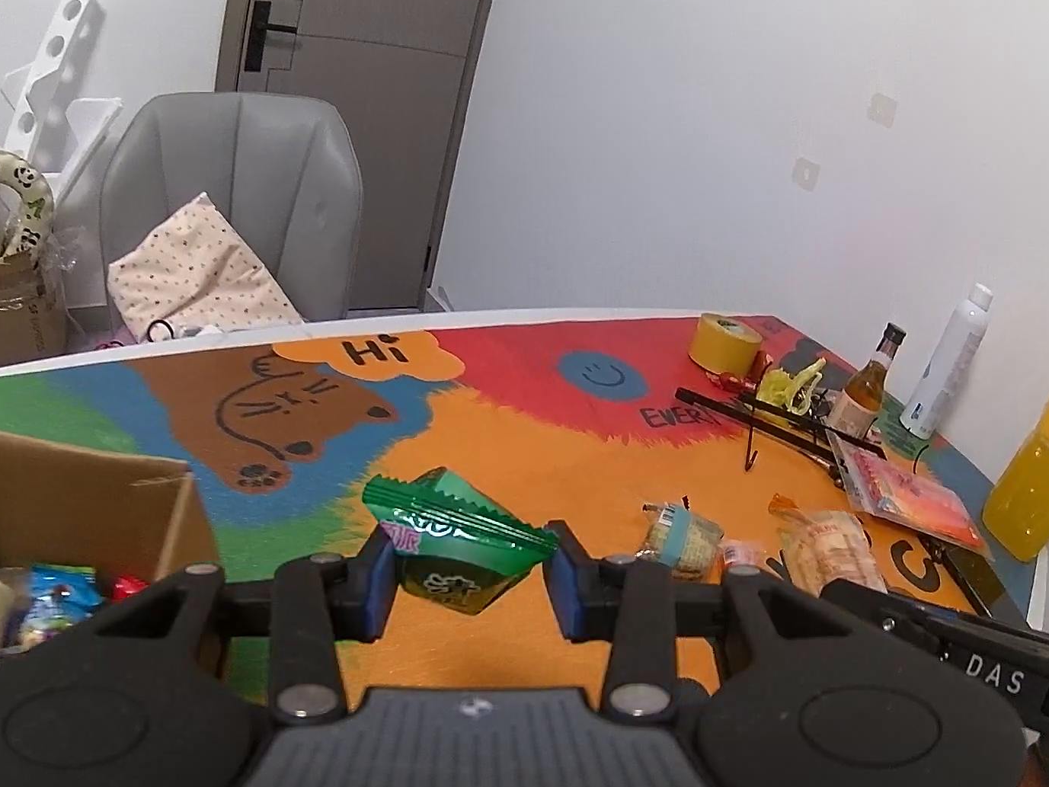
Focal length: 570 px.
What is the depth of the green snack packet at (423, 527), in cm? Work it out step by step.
Physical size ≈ 4.4 cm
Endpoints: (363, 490), (514, 584)
Apparent size = √((514 - 363)² + (584 - 490)²) = 178 px
Depth = focal length · physical size / apparent size = 570 · 4.4 / 178 = 14.1 cm
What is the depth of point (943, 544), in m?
0.408
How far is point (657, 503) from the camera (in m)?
0.401
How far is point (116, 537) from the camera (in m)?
0.211
